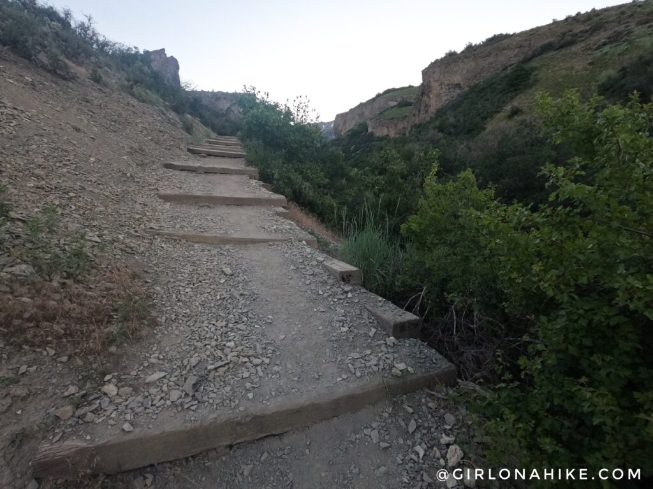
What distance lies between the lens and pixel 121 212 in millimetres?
4043

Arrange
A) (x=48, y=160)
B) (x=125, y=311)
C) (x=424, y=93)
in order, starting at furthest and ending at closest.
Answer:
(x=424, y=93)
(x=48, y=160)
(x=125, y=311)

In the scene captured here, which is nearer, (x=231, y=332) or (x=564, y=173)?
(x=564, y=173)

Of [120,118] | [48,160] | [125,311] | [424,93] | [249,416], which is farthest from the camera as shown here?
[424,93]

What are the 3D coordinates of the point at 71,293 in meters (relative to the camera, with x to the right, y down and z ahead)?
(-1.83, 0.35, 2.26)

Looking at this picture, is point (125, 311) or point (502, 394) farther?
point (125, 311)

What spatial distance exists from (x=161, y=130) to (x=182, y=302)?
850 cm

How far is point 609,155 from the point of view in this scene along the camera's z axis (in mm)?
1244

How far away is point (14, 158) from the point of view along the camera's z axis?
387 cm

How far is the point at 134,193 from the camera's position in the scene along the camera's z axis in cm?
488

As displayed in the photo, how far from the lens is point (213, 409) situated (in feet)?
5.96

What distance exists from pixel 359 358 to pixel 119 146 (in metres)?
6.75

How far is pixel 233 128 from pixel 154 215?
14.0m

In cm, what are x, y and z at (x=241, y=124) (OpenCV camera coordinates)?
(-405, -571, 1498)

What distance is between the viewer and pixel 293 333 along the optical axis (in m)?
2.54

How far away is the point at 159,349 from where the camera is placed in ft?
7.29

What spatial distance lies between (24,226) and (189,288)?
56.9 inches

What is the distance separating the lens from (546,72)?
19172 mm

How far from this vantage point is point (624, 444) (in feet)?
3.34

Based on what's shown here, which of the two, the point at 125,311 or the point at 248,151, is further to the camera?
the point at 248,151

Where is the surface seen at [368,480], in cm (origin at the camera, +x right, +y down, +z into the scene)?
(22, 124, 166)

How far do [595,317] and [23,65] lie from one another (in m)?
10.4

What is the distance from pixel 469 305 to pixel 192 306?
2.31 metres
